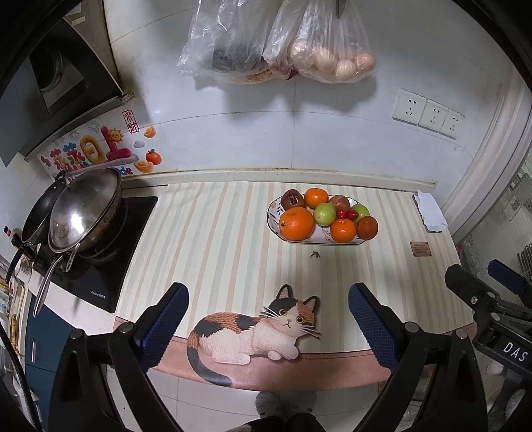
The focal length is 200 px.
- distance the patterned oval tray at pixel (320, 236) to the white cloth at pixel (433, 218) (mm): 387
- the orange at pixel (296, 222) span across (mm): 79
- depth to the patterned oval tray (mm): 481
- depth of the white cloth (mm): 480
